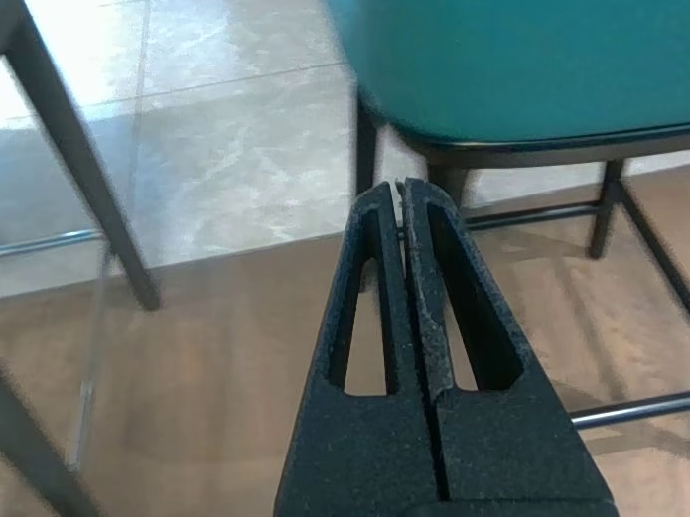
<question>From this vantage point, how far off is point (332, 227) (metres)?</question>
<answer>1.172</answer>
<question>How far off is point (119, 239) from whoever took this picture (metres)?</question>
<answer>0.937</answer>
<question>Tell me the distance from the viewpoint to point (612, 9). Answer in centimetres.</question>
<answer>33.4</answer>
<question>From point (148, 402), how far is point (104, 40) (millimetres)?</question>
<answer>1192</answer>
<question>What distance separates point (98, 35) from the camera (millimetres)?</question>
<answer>1755</answer>
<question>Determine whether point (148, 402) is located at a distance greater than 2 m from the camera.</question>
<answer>No.</answer>
